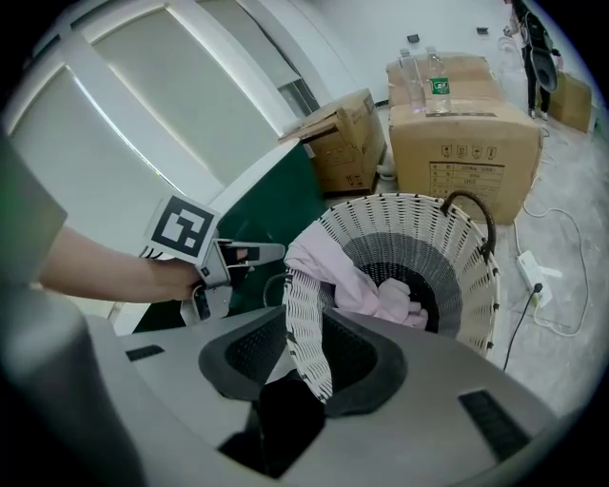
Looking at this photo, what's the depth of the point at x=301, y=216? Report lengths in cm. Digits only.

61.5

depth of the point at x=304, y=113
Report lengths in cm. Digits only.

153.4

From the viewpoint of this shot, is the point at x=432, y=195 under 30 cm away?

no

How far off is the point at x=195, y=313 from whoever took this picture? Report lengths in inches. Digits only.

5.6

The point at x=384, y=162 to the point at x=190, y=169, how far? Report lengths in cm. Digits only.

135.0

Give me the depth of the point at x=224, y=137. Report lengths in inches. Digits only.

34.5

